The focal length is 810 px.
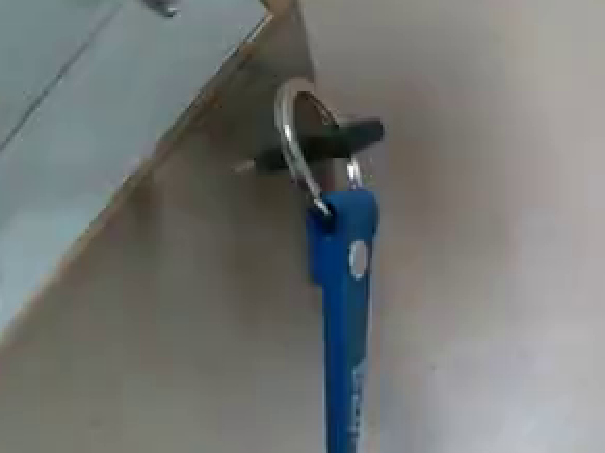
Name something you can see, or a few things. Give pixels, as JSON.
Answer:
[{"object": "blue key", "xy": [346, 348]}]

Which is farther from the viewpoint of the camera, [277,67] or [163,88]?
[277,67]

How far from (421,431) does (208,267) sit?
0.103m

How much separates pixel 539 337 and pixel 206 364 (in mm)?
129

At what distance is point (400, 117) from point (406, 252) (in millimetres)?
51

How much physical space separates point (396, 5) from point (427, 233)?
0.085 m

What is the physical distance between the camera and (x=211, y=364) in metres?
0.315

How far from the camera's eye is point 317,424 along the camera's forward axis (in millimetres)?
310

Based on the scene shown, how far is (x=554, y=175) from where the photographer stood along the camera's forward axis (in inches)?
11.58

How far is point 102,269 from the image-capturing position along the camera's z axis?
320 millimetres

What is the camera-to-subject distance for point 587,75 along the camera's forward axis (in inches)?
11.46

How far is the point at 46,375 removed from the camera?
32.4 centimetres

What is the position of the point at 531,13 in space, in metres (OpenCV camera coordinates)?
(0.084, -0.078, 0.293)

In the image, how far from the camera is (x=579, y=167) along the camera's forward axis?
293 millimetres

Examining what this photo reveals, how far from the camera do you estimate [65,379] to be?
12.73 inches

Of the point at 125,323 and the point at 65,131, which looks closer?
the point at 65,131

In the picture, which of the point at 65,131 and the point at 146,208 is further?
the point at 146,208

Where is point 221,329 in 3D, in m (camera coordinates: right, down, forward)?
(-0.031, 0.040, 0.314)
